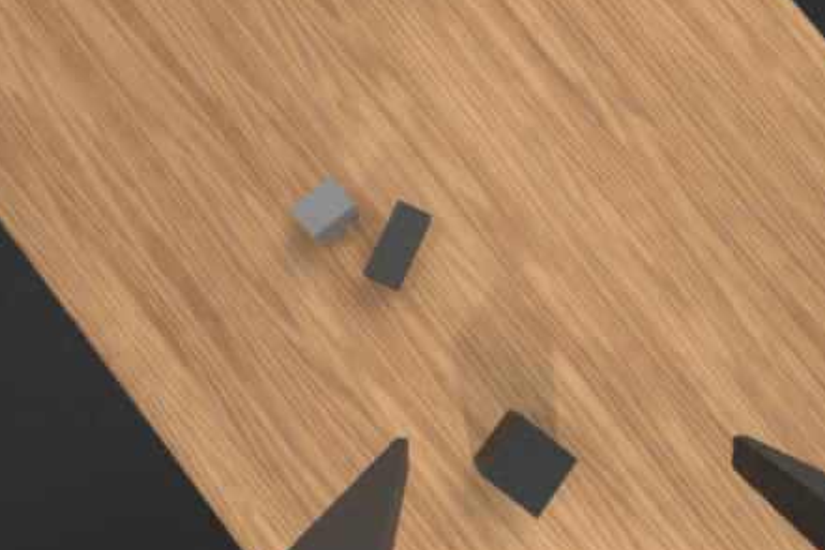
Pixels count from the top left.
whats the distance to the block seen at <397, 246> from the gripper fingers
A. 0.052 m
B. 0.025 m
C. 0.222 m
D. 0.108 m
C. 0.222 m

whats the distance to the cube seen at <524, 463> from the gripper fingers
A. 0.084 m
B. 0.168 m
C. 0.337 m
B. 0.168 m

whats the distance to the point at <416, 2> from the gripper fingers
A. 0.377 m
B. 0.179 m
A. 0.377 m

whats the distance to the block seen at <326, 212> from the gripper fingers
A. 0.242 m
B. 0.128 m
A. 0.242 m

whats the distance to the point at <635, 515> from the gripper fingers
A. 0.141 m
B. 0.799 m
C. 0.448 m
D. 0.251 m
D. 0.251 m

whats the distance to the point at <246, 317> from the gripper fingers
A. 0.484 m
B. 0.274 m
B. 0.274 m

